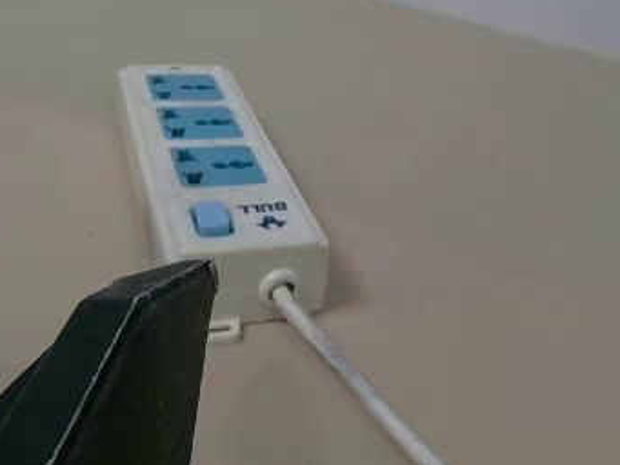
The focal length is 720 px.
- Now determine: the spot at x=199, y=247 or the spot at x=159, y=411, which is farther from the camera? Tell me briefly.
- The spot at x=199, y=247.
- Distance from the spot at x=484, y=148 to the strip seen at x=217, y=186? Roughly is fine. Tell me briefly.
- About 23 cm.
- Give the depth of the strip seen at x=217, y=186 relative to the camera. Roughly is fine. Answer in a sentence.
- The depth is 29 cm.
